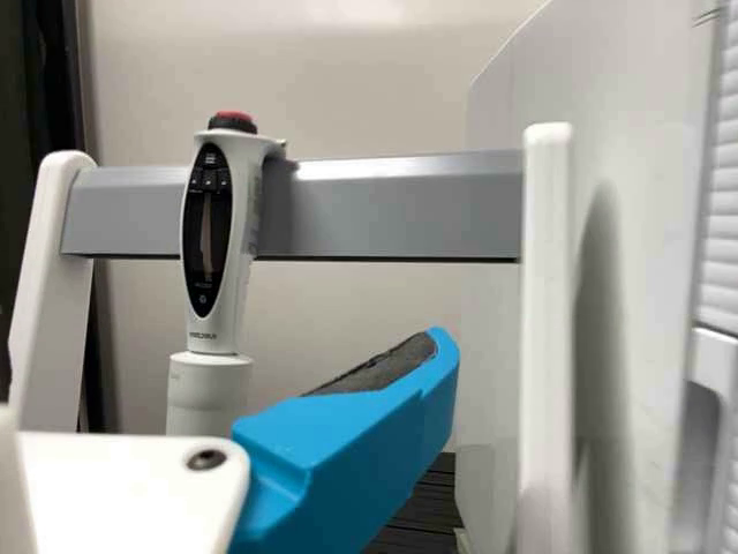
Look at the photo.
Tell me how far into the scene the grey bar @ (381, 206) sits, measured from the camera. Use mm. 238 millimeters or so.
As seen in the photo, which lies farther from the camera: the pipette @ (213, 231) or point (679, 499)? Looks like the pipette @ (213, 231).
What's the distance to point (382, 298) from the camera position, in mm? Somewhere near 936 millimeters.
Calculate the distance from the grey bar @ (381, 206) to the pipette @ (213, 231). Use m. It comes to 0.079 meters.
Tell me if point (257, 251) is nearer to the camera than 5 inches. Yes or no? No
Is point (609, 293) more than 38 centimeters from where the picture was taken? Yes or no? No
